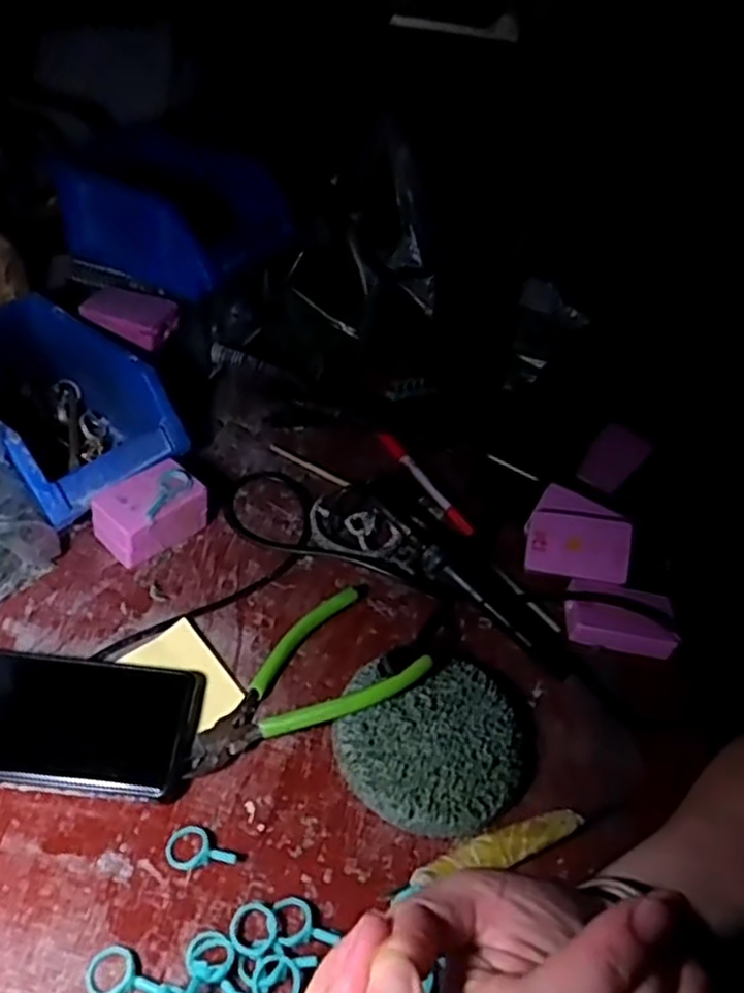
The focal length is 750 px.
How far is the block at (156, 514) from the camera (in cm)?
51.9
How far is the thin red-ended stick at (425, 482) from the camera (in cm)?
59.2
